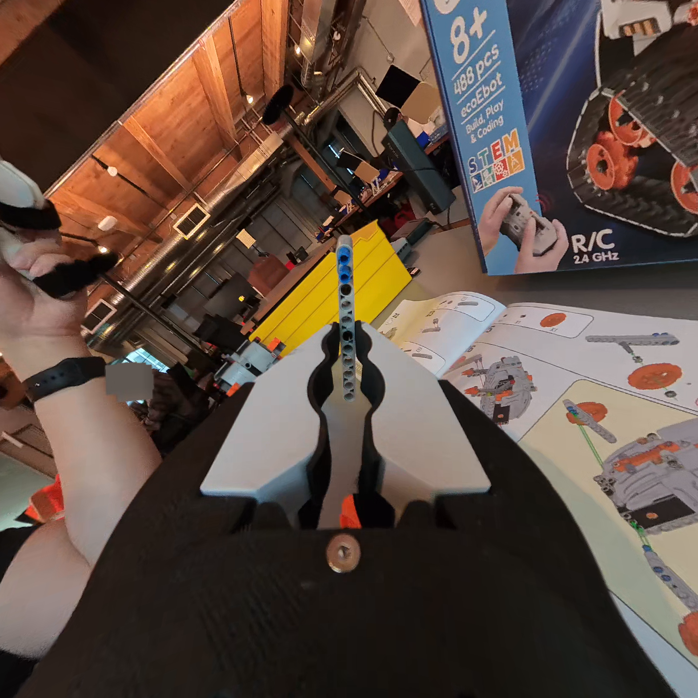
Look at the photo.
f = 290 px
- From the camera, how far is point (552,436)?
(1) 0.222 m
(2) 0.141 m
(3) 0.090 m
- 2
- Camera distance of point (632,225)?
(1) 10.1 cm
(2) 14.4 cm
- 2
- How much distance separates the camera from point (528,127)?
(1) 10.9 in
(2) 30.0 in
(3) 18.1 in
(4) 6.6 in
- 4
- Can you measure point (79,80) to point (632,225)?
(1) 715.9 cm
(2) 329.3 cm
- 2
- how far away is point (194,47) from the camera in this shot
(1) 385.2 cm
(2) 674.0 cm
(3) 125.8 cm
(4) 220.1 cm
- 4
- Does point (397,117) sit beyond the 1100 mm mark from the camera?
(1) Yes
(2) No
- 1
